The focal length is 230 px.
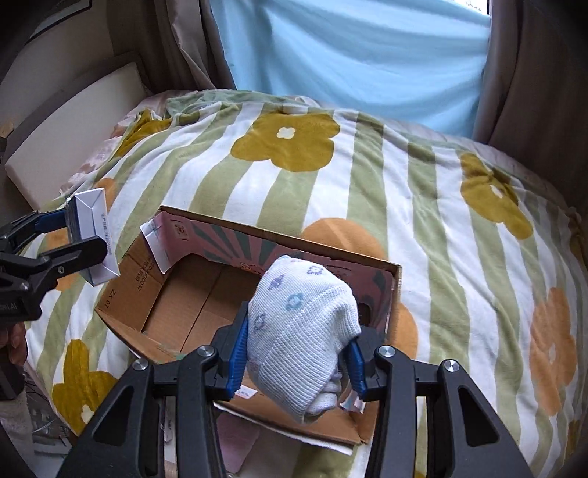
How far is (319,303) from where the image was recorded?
0.089 meters

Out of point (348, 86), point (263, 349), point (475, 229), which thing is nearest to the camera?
point (263, 349)

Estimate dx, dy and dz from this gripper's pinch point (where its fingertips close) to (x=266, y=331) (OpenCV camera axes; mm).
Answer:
(-12, -3, -40)

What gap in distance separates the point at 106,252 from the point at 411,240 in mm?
383

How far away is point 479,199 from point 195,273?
0.591 m

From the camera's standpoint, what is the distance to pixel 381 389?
2.43 inches

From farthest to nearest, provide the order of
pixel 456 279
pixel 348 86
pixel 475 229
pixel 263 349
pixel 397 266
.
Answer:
pixel 348 86 → pixel 475 229 → pixel 456 279 → pixel 397 266 → pixel 263 349

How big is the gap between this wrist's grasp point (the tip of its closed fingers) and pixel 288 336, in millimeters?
46

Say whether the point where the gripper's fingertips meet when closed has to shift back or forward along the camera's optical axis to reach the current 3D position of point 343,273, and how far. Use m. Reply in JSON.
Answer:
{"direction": "forward", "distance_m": 0.108}

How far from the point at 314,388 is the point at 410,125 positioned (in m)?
0.788

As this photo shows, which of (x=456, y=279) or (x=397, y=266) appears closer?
(x=397, y=266)

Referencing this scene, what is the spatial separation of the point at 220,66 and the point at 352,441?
113.7 centimetres

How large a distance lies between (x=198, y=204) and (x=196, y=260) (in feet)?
0.360

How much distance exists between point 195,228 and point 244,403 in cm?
21.6

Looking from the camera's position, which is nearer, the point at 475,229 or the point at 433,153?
the point at 475,229

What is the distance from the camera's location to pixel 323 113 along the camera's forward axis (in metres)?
0.533

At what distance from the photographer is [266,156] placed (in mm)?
457

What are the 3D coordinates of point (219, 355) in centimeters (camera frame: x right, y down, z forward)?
(-2.8, 3.8, 7.4)

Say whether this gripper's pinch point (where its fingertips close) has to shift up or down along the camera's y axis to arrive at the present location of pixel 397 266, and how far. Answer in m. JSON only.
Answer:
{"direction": "up", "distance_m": 0.022}

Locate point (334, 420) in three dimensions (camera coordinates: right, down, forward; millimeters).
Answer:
(36, 147, 154)

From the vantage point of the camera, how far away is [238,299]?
29.6 centimetres

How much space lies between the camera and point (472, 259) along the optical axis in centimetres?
31.0

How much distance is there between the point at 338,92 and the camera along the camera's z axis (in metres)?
0.753

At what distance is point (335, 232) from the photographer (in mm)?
335

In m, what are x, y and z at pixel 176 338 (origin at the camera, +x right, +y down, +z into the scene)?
(-0.160, 0.120, 0.264)

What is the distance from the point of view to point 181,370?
62 mm

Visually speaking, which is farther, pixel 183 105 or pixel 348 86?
pixel 348 86
